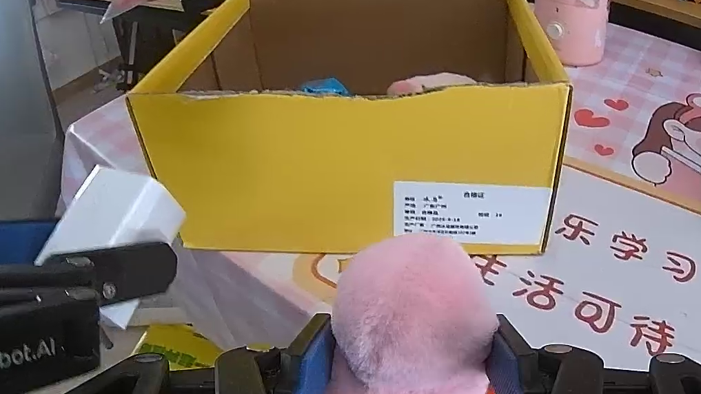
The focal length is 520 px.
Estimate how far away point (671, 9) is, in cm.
60.7
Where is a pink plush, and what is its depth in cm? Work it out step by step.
Pixel: (408, 353)
Edges: (336, 343), (485, 364)
Size in the image = √((485 - 336)² + (364 - 343)²) = 150 px
True size ≈ 3.6 cm
Depth = focal length × true size / size in the image = 520 × 3.6 / 150 = 12.5 cm
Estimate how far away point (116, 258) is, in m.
0.139
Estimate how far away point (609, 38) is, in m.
0.600
